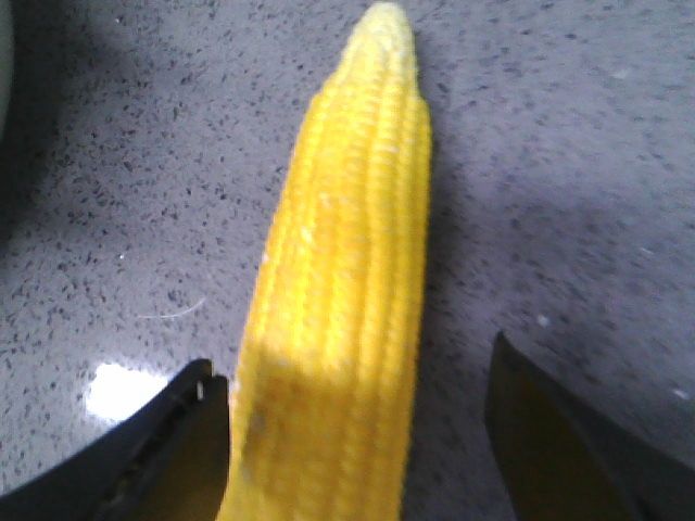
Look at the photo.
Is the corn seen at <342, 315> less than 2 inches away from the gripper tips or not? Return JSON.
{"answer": true}
